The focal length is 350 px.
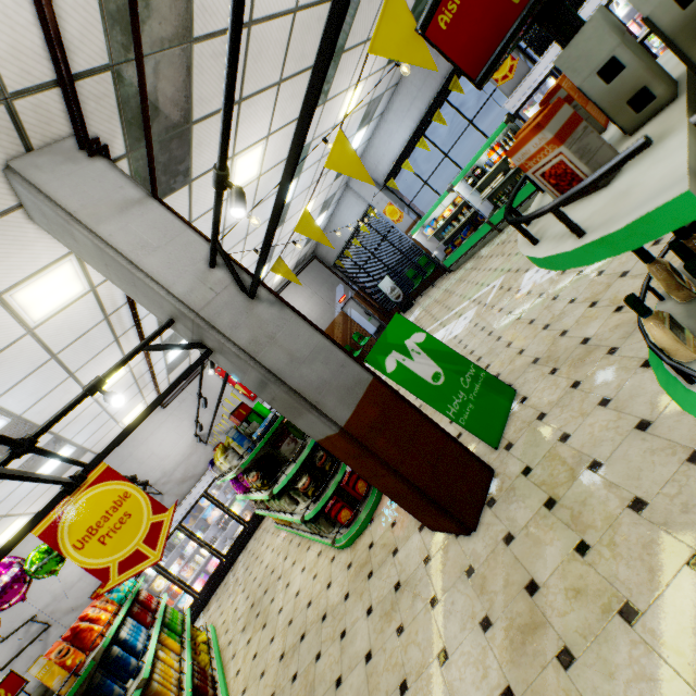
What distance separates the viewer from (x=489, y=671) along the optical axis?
225cm

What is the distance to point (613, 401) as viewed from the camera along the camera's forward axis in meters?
2.87

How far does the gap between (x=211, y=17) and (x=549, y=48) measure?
23.2 feet

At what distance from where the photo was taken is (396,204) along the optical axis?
12.3m

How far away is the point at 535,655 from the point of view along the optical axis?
6.88 ft

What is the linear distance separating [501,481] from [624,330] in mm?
1860

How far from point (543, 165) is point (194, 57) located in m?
4.24

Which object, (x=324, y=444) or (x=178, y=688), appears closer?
(x=324, y=444)

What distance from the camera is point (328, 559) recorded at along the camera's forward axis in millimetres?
5238

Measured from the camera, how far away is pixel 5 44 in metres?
2.28

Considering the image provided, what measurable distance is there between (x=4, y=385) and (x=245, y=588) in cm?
614

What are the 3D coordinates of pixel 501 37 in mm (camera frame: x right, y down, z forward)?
(367, -740, 830)

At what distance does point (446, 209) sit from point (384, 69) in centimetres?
423

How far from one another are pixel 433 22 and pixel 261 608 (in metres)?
7.74

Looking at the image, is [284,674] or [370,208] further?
[370,208]

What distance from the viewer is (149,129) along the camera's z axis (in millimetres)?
2572

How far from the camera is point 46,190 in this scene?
2.79 m

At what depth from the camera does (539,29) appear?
25.1ft

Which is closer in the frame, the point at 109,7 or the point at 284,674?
the point at 109,7

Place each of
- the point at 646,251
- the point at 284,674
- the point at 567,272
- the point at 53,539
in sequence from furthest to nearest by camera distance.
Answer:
the point at 567,272
the point at 284,674
the point at 53,539
the point at 646,251

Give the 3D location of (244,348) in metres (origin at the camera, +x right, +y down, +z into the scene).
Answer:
(-0.88, 0.00, 2.95)

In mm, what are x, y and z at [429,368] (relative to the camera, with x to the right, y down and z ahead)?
(926, 230, 3977)

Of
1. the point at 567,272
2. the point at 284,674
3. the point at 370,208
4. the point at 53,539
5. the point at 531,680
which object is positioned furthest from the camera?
the point at 370,208
